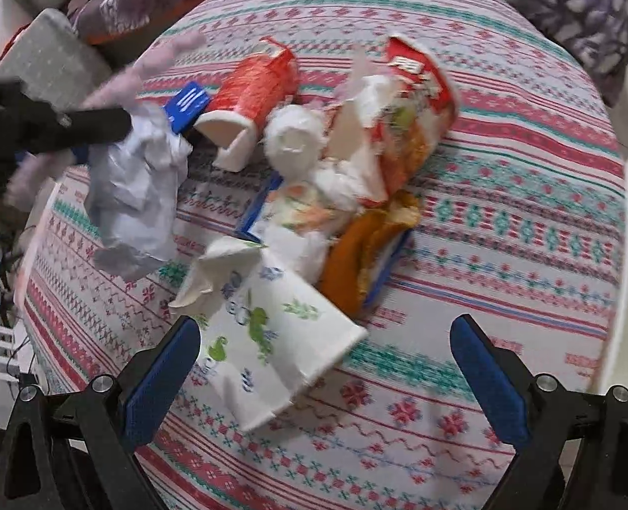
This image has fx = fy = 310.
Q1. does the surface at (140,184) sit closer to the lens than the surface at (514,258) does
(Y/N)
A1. Y.

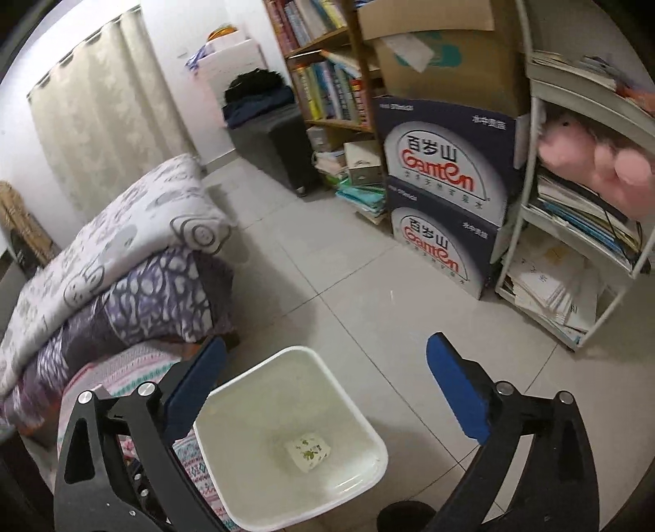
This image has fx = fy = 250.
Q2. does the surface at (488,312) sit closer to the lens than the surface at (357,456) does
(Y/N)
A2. N.

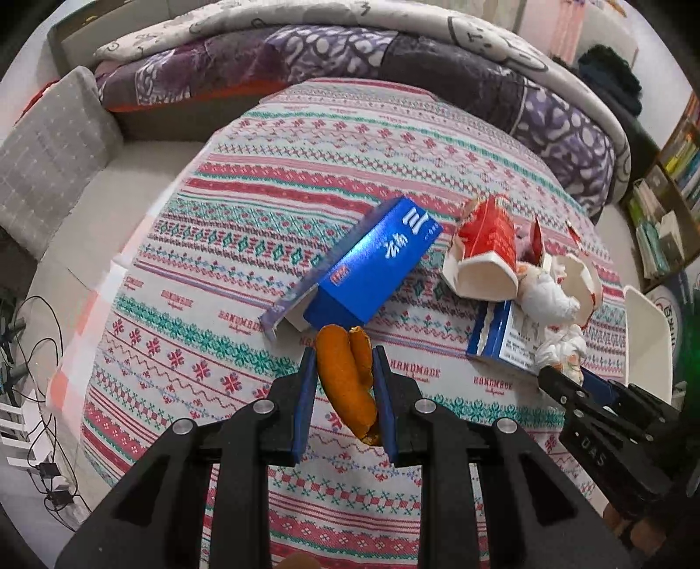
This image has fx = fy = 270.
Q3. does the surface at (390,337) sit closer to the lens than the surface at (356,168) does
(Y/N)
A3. Y.

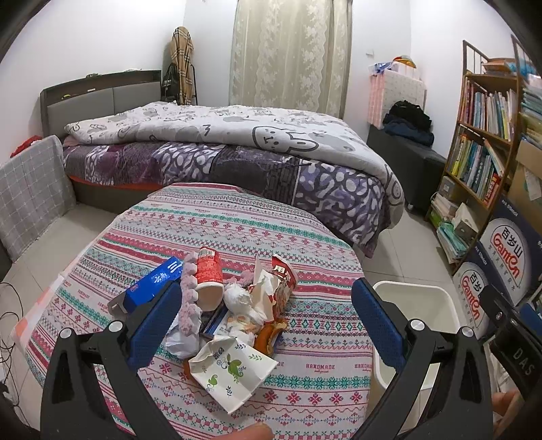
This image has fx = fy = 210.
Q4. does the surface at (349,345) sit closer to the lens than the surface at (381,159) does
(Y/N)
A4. Y.

